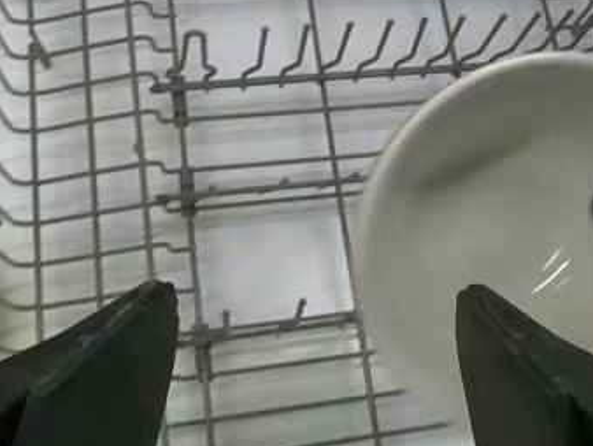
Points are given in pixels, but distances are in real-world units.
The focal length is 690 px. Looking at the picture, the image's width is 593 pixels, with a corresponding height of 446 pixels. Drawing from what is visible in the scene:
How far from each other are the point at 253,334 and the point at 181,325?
1.99 inches

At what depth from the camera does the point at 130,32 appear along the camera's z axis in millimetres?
517

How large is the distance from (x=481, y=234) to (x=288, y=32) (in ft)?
1.22

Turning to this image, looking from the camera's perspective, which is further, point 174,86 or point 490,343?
point 174,86

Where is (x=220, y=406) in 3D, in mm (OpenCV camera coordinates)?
(-52, 126, 474)

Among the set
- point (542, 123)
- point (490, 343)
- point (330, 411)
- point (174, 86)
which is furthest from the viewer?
point (174, 86)

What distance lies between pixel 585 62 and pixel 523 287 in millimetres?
76

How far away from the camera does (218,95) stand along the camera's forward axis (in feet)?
1.77

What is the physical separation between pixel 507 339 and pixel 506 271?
0.13 meters

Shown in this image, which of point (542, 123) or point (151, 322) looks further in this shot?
point (542, 123)

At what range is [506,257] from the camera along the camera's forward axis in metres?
0.23

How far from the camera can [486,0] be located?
58.1 cm

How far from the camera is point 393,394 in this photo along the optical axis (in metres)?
0.49

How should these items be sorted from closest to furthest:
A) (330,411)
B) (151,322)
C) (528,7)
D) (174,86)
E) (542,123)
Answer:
(151,322) < (542,123) < (330,411) < (174,86) < (528,7)

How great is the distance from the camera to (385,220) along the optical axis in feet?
0.65

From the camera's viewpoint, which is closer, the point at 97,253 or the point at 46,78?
the point at 97,253

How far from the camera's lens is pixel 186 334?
0.48 metres

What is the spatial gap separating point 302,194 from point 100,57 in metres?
0.19

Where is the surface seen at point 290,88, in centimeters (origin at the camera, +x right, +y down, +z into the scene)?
(-0.4, -10.7, 54.8)

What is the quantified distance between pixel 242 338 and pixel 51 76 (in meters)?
0.25

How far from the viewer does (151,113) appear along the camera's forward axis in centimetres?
50.9

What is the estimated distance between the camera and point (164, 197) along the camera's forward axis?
501 mm

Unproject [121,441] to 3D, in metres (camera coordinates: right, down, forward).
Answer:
(-0.029, 0.037, 0.118)
